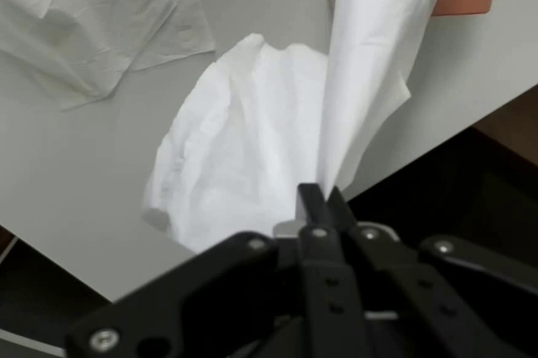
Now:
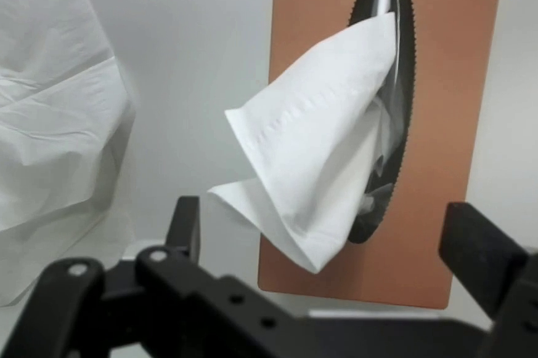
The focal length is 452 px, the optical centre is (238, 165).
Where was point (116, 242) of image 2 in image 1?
[191, 28]
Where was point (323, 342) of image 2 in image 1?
on the gripper
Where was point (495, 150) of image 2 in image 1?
out of view
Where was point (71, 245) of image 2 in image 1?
[150, 39]
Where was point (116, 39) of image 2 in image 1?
out of view
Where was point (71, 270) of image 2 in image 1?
on the gripper
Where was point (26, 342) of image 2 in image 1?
on the gripper
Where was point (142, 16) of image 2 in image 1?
out of view
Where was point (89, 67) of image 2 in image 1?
out of view
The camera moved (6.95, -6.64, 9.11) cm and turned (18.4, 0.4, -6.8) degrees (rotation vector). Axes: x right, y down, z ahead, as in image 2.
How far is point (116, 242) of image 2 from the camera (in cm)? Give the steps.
In image 1: (191, 28)
Lens distortion: small
Without the rotation = (191, 28) rotated by (-18.4, -0.4, 6.8) degrees = (197, 172)
Disparity in x = 197 − 116 = 81 px
Pixels from centre = 197 − 238 = -41 px
Depth = (focal length × move right − pixels from centre × move ahead) ÷ disparity = (452 × 6.95 − (-41) × 9.11) ÷ 81 = (3141.4 − (-373.51)) ÷ 81 = 3514.91 ÷ 81 = 43.4 cm
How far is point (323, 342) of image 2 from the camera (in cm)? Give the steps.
In image 1: it moves with the camera, so can't triangulate
Depth by eye ≈ 7.8 cm
